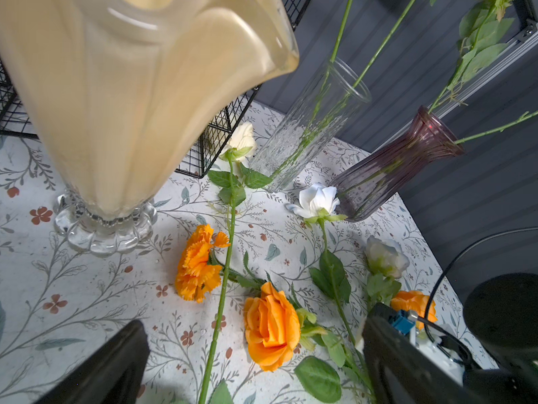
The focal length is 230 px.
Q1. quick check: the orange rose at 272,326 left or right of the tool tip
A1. right

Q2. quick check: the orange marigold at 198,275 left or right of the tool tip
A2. left

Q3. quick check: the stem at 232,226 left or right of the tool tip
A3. left

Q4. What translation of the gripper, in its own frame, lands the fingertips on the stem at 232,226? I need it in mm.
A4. 28 left, then 75 down, then 192 forward

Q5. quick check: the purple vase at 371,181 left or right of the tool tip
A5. right

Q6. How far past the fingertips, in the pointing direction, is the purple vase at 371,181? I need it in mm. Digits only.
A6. 337

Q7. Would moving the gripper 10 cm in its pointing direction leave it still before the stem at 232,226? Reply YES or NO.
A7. YES

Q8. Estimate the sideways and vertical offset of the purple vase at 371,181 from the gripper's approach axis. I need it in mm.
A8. 225 right, then 74 down

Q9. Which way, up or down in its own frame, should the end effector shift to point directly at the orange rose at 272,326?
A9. down

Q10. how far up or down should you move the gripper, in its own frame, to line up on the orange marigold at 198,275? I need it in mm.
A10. 76 down

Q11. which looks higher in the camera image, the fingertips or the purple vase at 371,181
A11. the purple vase at 371,181

